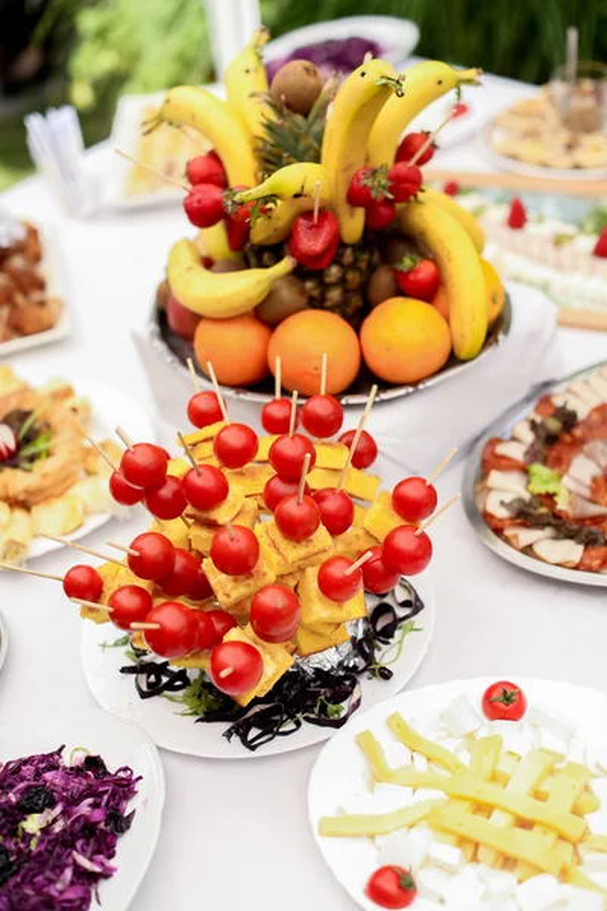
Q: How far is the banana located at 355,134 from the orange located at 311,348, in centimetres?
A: approx. 18.3 cm
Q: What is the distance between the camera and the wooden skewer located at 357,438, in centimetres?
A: approx. 101.3 cm
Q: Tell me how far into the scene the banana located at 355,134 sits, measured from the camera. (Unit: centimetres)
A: approx. 115.6 cm
